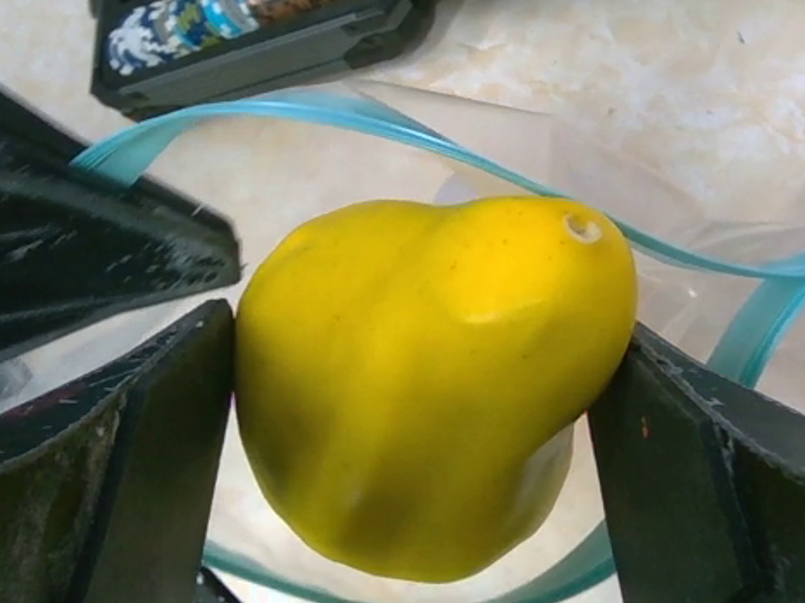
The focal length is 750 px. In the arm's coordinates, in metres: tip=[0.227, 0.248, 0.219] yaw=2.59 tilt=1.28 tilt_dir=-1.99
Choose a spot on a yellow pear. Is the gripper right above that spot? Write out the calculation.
Yellow pear: pixel (430, 366)
Going straight down, the gripper lands at: (409, 316)
Gap right in the image ≈ 0.019 m
Gap up in the image ≈ -0.017 m
Image right, in the arm's axes = (cos(yaw), sin(yaw)) = (cos(2.59), sin(2.59)) = (-0.852, 0.524)
Image up, in the arm's axes = (-sin(yaw), cos(yaw)) = (-0.524, -0.852)
Move = gap right × image right + gap up × image up = 0.019 × (-0.852, 0.524) + (-0.017) × (-0.524, -0.852) = (-0.007, 0.024) m
Goal = tip + move = (0.227, 0.248) + (-0.007, 0.024) = (0.220, 0.272) m
Distance to move = √((-0.007)² + 0.024²) = 0.025 m
Lined up (within 0.02 m)? 0.025 ≥ 0.02, so no
